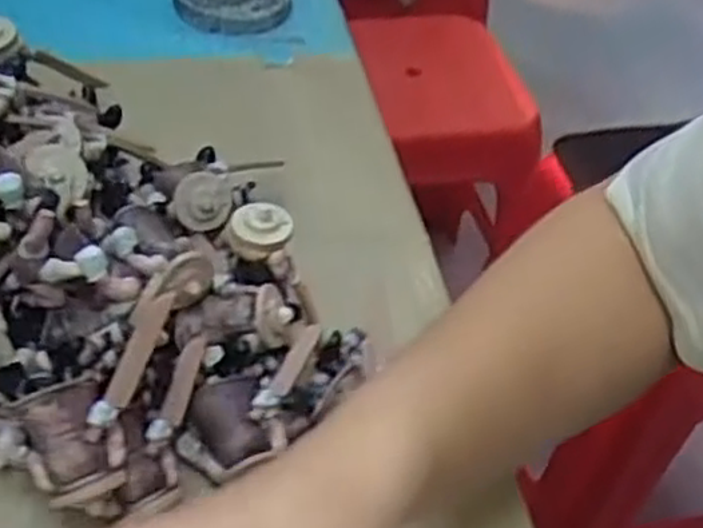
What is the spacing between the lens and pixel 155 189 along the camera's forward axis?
18.03 inches

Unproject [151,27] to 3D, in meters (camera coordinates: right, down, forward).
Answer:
(-0.140, -0.165, 0.643)

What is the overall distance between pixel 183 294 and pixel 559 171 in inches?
28.36

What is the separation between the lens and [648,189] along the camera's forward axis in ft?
1.188

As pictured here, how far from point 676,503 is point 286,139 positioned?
0.660 m

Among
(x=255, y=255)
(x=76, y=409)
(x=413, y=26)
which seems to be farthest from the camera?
(x=413, y=26)

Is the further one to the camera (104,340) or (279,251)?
(279,251)

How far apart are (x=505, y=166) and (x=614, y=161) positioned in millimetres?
247

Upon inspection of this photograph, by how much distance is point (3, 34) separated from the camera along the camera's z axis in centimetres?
48.7

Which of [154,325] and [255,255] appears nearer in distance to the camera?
[154,325]

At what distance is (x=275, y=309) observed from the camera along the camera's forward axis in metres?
0.384

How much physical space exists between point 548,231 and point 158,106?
317mm

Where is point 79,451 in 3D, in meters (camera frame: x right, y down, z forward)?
(-0.093, 0.064, 0.309)

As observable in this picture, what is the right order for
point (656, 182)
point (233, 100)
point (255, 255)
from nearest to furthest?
1. point (656, 182)
2. point (255, 255)
3. point (233, 100)

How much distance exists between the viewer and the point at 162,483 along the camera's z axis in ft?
1.118

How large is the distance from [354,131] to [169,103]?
146mm

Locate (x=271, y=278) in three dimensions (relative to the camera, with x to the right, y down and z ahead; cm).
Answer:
(-3.5, 0.7, 40.3)

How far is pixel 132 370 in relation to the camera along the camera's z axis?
0.312 meters

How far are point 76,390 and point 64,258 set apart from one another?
5.0 cm

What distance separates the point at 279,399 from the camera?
36.7cm

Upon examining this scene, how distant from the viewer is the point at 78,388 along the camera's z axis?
0.311 metres

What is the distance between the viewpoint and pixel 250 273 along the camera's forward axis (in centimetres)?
40.6

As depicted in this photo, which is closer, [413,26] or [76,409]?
[76,409]
